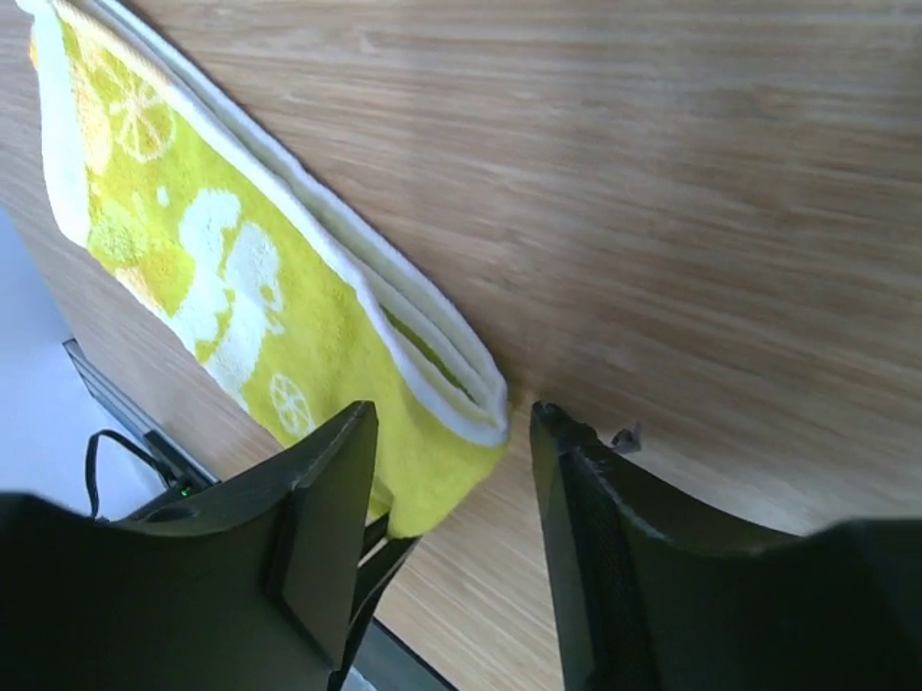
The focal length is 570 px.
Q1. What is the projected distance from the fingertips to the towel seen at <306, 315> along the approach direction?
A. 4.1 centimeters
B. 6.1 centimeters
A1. A

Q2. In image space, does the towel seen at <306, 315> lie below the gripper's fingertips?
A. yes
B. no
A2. B

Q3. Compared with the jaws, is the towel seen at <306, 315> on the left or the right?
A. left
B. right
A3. A

